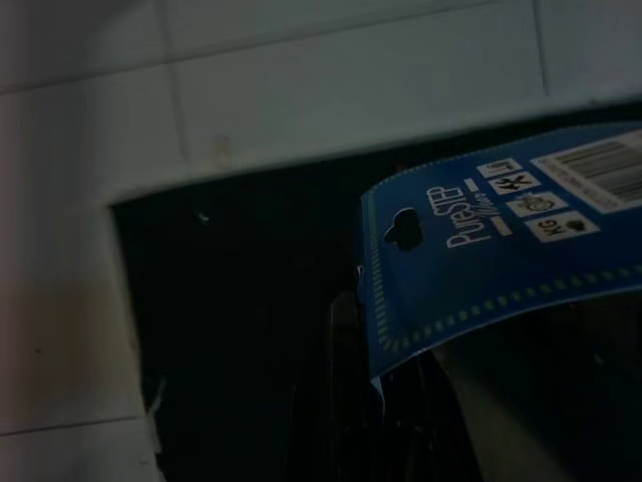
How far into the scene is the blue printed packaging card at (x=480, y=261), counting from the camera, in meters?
0.074 m

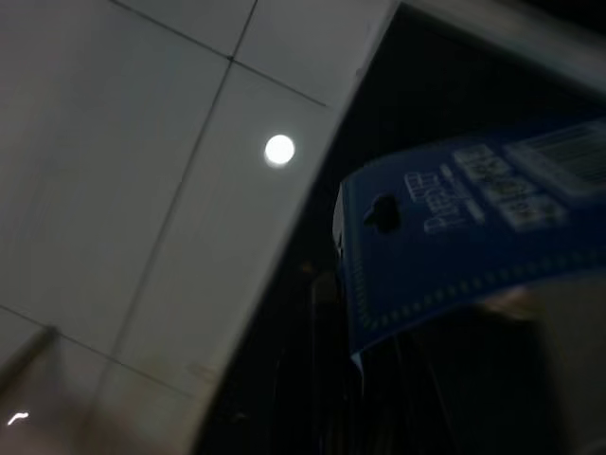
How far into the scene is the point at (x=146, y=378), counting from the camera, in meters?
0.857 m

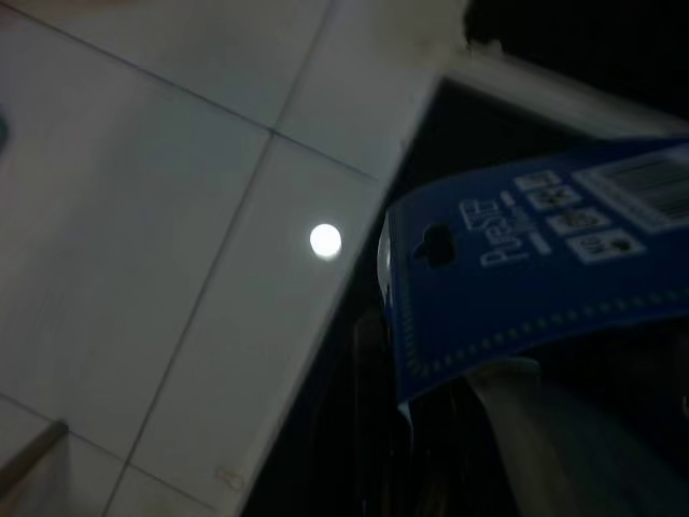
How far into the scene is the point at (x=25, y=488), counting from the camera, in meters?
0.877 m

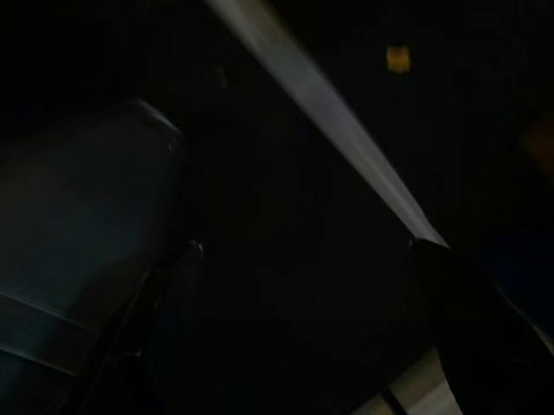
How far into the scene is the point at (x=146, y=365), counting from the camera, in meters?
0.068 m

